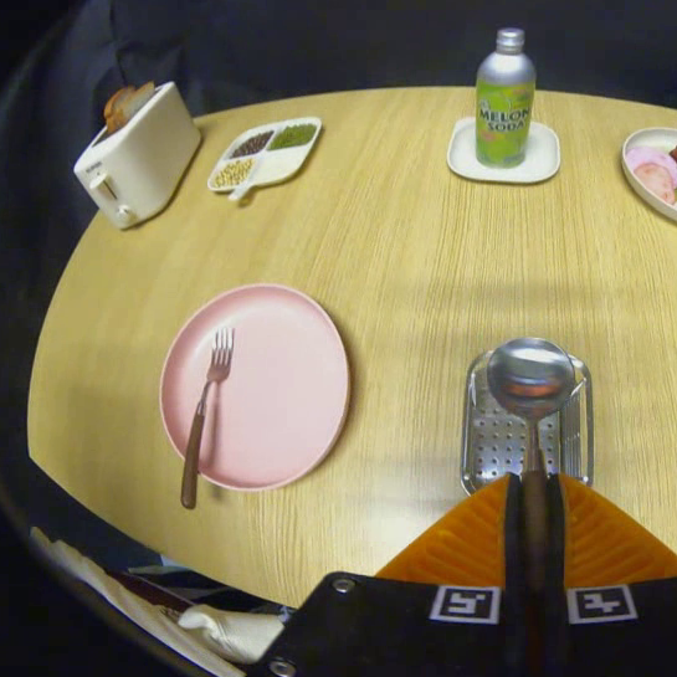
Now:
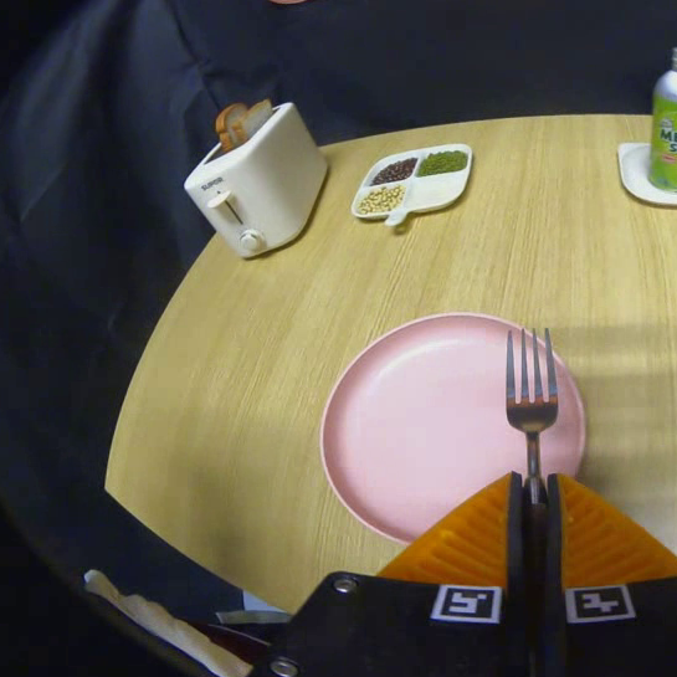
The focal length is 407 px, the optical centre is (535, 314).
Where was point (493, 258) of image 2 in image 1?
[311, 231]
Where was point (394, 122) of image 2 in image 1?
[272, 91]
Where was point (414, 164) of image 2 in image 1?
[269, 137]
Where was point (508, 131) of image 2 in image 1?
[364, 103]
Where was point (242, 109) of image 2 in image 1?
[129, 93]
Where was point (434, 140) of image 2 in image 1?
[294, 113]
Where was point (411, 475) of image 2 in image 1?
[226, 427]
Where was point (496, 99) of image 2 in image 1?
[367, 69]
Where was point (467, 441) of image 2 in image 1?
[266, 399]
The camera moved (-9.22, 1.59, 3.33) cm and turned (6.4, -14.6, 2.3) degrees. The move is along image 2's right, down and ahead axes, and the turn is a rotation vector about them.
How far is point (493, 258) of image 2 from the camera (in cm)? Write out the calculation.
Match in image 1: (311, 231)
Lens distortion: too large to triangulate
Depth ≈ 38.8 cm
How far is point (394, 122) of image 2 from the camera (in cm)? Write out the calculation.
Match in image 1: (272, 91)
Lens distortion: too large to triangulate
Depth ≈ 68.8 cm
